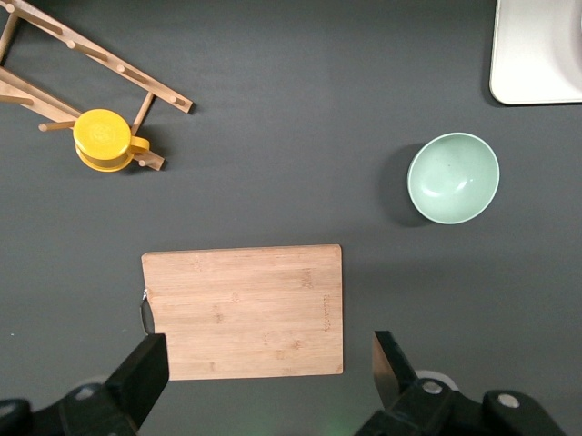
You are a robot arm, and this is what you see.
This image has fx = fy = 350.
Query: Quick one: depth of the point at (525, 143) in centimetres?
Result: 55.5
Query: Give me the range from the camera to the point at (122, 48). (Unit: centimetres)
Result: 52.3
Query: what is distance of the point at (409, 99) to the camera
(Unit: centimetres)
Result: 54.1
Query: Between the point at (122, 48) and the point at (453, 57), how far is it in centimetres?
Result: 49.8
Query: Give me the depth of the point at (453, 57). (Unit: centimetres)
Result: 52.8
